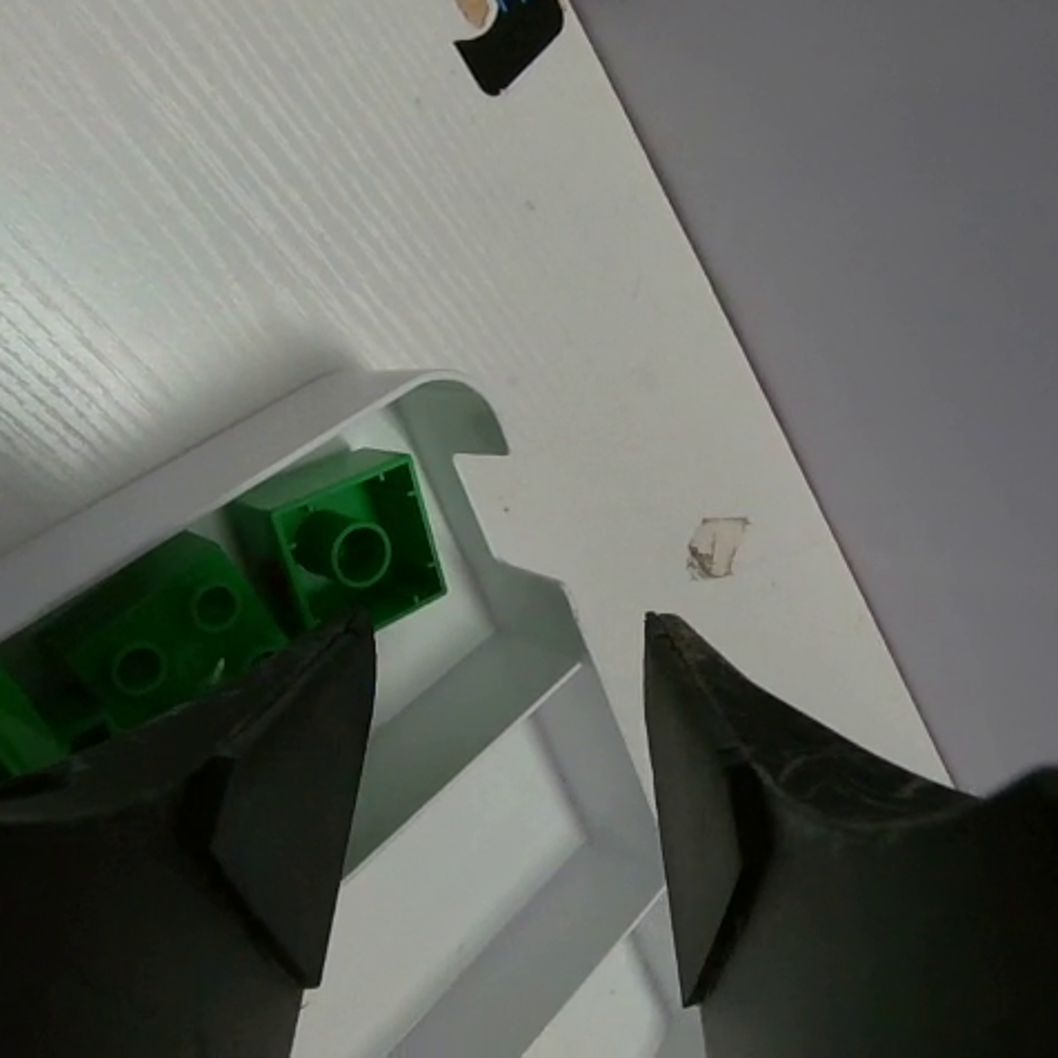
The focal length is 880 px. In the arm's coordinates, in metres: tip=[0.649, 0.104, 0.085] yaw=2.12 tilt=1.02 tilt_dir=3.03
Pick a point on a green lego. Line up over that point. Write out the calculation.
Green lego: pixel (334, 534)
Spot straight below the gripper: (376, 596)
Error right in the picture ~ -0.011 m
Error up in the picture ~ 0.014 m
Picture right, in the arm's axes = (cos(yaw), sin(yaw)) = (cos(2.12), sin(2.12)) = (-0.522, 0.853)
Picture up, in the arm's axes = (-sin(yaw), cos(yaw)) = (-0.853, -0.522)
Move = error right * picture right + error up * picture up = -0.011 * (-0.522, 0.853) + 0.014 * (-0.853, -0.522) = (-0.006, -0.017) m
Goal = tip + move = (0.649, 0.104) + (-0.006, -0.017) = (0.643, 0.087) m
Distance to move = sqrt((-0.006)**2 + (-0.017)**2) = 0.018 m
Lined up before the move (within 0.02 m)? 0.018 < 0.02, so yes
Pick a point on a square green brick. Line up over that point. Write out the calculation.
Square green brick: pixel (176, 625)
Spot straight below the gripper: (376, 596)
Error right in the picture ~ -0.040 m
Error up in the picture ~ 0.000 m
Picture right, in the arm's axes = (cos(yaw), sin(yaw)) = (cos(2.12), sin(2.12)) = (-0.522, 0.853)
Picture up, in the arm's axes = (-sin(yaw), cos(yaw)) = (-0.853, -0.522)
Move = error right * picture right + error up * picture up = -0.040 * (-0.522, 0.853) + 0.000 * (-0.853, -0.522) = (0.021, -0.034) m
Goal = tip + move = (0.649, 0.104) + (0.021, -0.034) = (0.670, 0.070) m
Distance to move = sqrt(0.021**2 + (-0.034)**2) = 0.040 m
Lined up before the move (within 0.02 m)? 0.040 >= 0.02, so no
